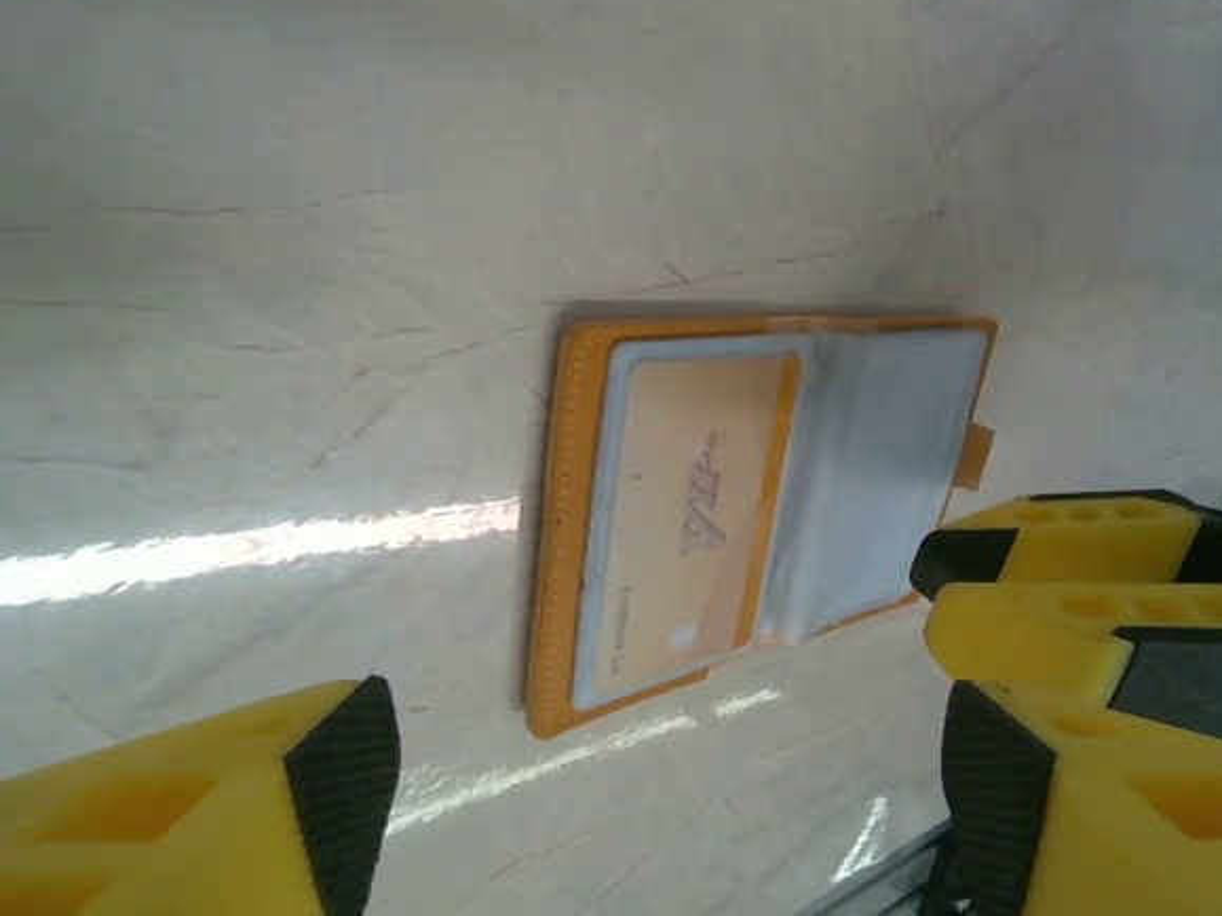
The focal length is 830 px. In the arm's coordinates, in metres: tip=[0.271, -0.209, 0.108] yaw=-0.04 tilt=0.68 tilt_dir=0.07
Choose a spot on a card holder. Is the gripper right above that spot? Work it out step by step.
Card holder: pixel (752, 471)
Where the gripper would land: (365, 458)
Gap right in the picture ≈ 0.093 m
Gap up in the picture ≈ -0.027 m
Picture right, in the arm's axes = (cos(yaw), sin(yaw)) = (cos(-0.04), sin(-0.04)) = (0.999, -0.040)
Picture up, in the arm's axes = (-sin(yaw), cos(yaw)) = (0.040, 0.999)
Move = gap right × picture right + gap up × picture up = 0.093 × (0.999, -0.040) + (-0.027) × (0.040, 0.999) = (0.092, -0.031) m
New position = tip + move = (0.271, -0.209) + (0.092, -0.031) = (0.363, -0.240) m
Distance to move = √(0.092² + (-0.031)²) = 0.097 m
Lined up (within 0.02 m)? 0.097 ≥ 0.02, so no
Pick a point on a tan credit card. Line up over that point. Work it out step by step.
Tan credit card: pixel (705, 421)
Where the gripper would land: (365, 458)
Gap right in the picture ≈ 0.077 m
Gap up in the picture ≈ -0.010 m, after correcting for the viewing angle (in raw pixels, the point is above the landing spot)
Picture right, in the arm's axes = (cos(yaw), sin(yaw)) = (cos(-0.04), sin(-0.04)) = (0.999, -0.040)
Picture up, in the arm's axes = (-sin(yaw), cos(yaw)) = (0.040, 0.999)
Move = gap right × picture right + gap up × picture up = 0.077 × (0.999, -0.040) + (-0.010) × (0.040, 0.999) = (0.077, -0.013) m
New position = tip + move = (0.271, -0.209) + (0.077, -0.013) = (0.348, -0.222) m
Distance to move = √(0.077² + (-0.013)²) = 0.078 m
Already lined up (within 0.02 m)? 0.078 ≥ 0.02, so no
